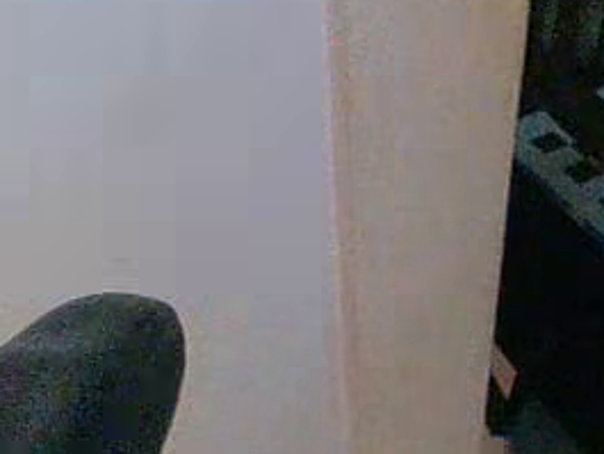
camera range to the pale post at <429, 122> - 46.2 centimeters.
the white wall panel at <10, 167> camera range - 41.9 centimeters.
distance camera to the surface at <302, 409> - 58.3 centimeters.
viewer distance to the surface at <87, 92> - 40.6 centimeters.
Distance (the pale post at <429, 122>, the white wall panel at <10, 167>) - 19.5 centimeters.
